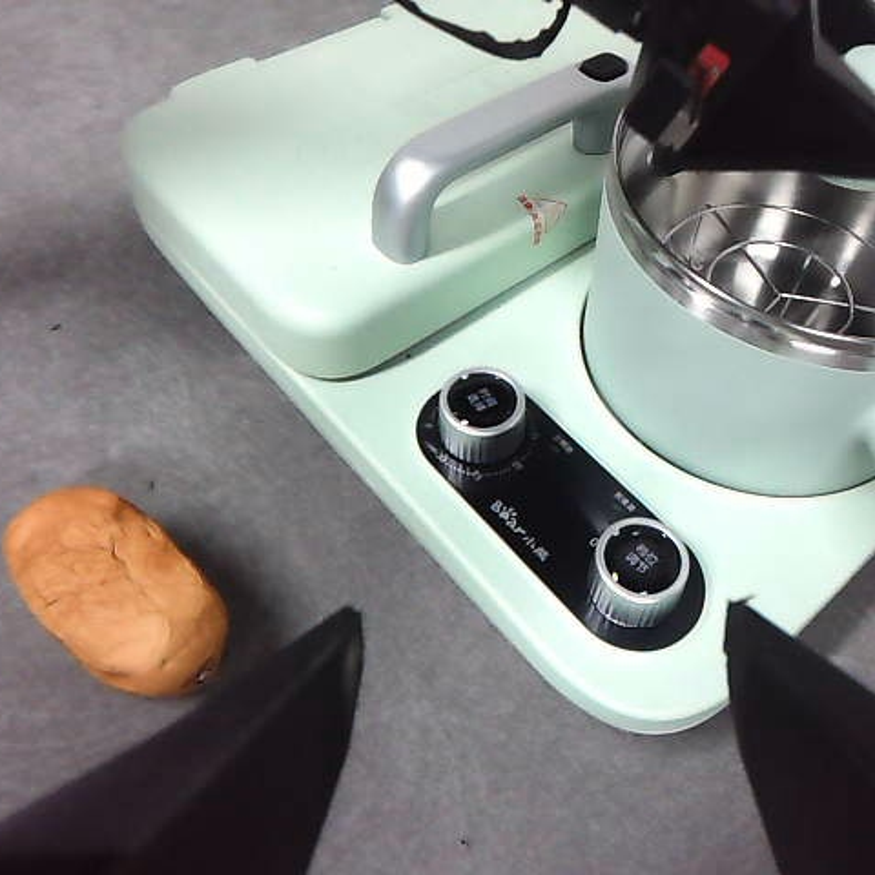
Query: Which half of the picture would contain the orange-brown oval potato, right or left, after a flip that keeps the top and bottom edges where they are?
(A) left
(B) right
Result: (B)
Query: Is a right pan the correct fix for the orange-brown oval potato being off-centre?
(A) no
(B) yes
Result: (A)
